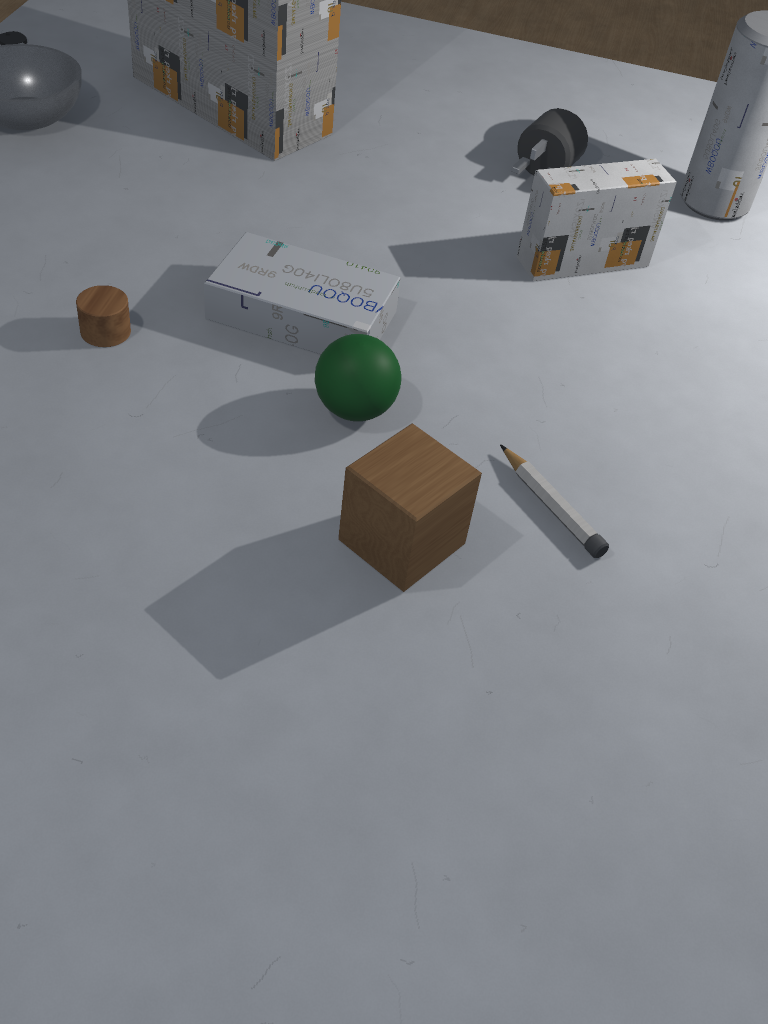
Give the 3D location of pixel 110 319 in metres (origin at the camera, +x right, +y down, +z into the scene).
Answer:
(-0.158, -0.111, 0.624)

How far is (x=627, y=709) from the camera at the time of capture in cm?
50.4

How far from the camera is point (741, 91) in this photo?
0.728 metres

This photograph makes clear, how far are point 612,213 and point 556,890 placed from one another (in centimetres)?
44.2

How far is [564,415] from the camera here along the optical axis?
2.091 feet

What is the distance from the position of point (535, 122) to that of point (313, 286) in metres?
0.257

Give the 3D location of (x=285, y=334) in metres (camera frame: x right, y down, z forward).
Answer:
(-0.059, -0.107, 0.650)

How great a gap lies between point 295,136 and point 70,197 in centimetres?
17.1

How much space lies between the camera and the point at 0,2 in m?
2.322

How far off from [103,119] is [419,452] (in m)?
0.450

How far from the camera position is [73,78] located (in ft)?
2.620

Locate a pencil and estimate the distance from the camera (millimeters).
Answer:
(558, 505), 575 millimeters

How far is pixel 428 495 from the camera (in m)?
0.507

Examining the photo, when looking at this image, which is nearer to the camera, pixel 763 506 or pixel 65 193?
pixel 763 506

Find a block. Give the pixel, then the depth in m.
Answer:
(407, 505), 0.502 m

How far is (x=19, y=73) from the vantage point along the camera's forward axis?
2.660 feet

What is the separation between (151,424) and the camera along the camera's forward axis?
59.9 cm

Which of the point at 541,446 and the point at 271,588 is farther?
the point at 541,446

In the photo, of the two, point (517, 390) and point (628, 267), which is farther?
point (628, 267)
